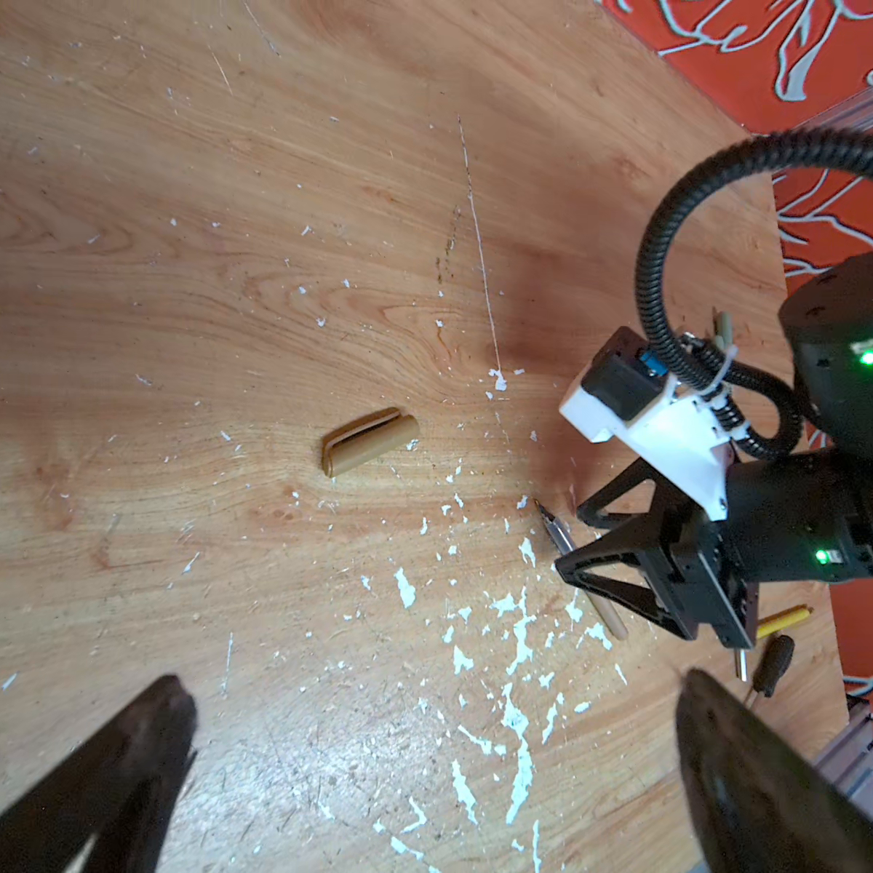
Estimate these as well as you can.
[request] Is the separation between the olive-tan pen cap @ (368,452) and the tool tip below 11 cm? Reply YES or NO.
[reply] NO.
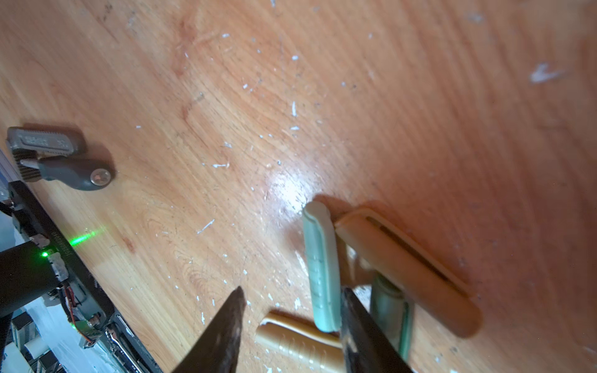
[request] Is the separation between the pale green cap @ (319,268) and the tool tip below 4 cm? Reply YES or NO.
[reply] YES.
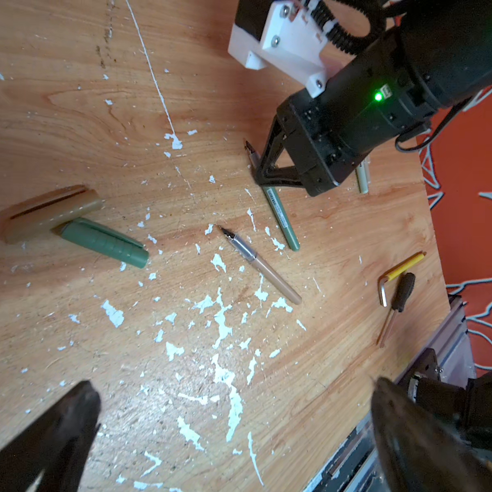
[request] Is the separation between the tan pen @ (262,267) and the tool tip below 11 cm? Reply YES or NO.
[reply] NO.
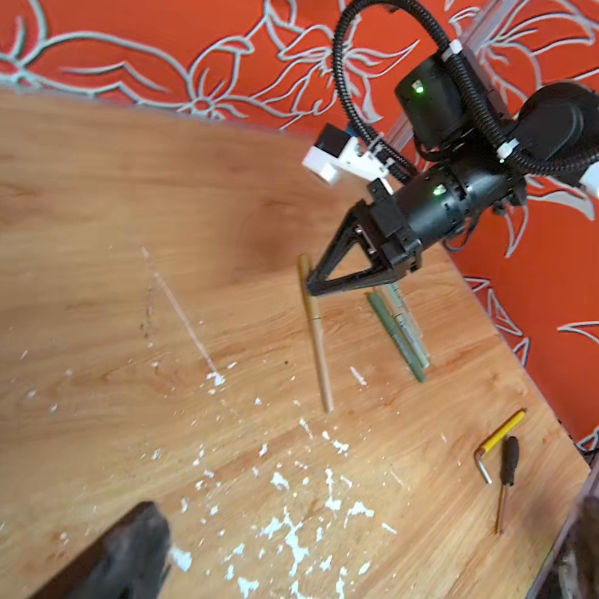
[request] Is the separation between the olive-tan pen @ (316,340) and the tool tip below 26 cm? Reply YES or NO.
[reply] NO.
